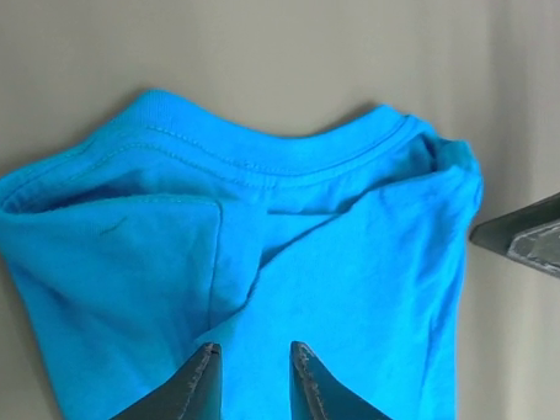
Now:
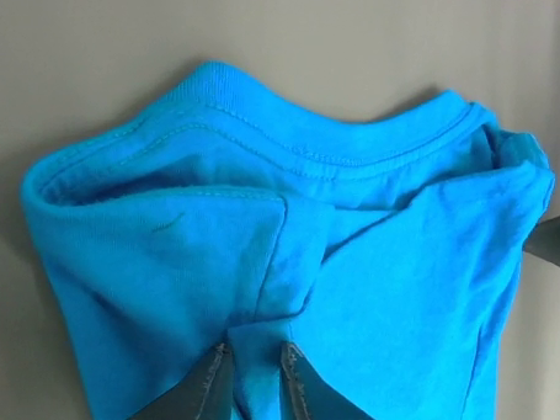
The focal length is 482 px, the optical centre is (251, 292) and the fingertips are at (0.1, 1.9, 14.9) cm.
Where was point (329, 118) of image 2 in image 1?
[267, 134]
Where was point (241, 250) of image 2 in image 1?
[187, 251]
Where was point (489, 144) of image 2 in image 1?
[428, 151]
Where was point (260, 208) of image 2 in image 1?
[197, 212]
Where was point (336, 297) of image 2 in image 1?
[283, 293]
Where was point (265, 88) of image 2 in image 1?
[204, 110]
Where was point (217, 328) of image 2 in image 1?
[172, 322]
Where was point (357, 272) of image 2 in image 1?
[303, 270]
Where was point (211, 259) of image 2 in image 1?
[158, 259]
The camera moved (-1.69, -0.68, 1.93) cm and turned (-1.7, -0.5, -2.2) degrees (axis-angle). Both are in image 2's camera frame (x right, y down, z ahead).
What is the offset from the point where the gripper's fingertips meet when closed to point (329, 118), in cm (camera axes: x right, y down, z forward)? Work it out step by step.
In image 1: (267, 134)
Lens distortion: small
Without the rotation = (267, 134) rotated by (1.7, 0.5, 2.2) degrees = (278, 119)
Shift in x = 278 - 329 = -51 px
Pixels from centre = 278 - 251 = 27 px
Depth = (focal length × move right - pixels from centre × move ahead) / shift = (482 × (-1.69) - 27 × 1.93) / (-51) = (-814.58 - 52.11) / (-51) = -866.69 / (-51) = 17.0 cm
Right of the camera = (x - centre x) × depth / focal length = (329 - 251) × 17.0 / 482 = 2.8 cm
Down from the camera = (y - centre y) × depth / focal length = (118 - 292) × 17.0 / 482 = -6.1 cm
Offset = (right, down, depth) - fingertips = (2.8, -6.1, 17.0) - (0.1, 1.9, 14.9) = (2.7, -8.0, 2.1) cm
If I closed now, would that point be between the fingertips? no
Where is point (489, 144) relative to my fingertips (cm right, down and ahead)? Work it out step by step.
In image 1: (428, 151)
Lens distortion: small
Without the rotation = (428, 151) rotated by (1.7, 0.5, 2.2) degrees = (440, 142)
Shift in x = 440 - 489 = -49 px
Pixels from centre = 440 - 251 = 189 px
Depth = (focal length × move right - pixels from centre × move ahead) / shift = (482 × (-1.69) - 189 × 1.93) / (-49) = (-814.58 - 364.77) / (-49) = -1179.35 / (-49) = 24.1 cm
Right of the camera = (x - centre x) × depth / focal length = (489 - 251) × 24.1 / 482 = 11.9 cm
Down from the camera = (y - centre y) × depth / focal length = (144 - 292) × 24.1 / 482 = -7.4 cm
Offset = (right, down, depth) - fingertips = (11.9, -7.4, 24.1) - (0.1, 1.9, 14.9) = (11.8, -9.3, 9.2) cm
If I closed now, would that point be between the fingertips? no
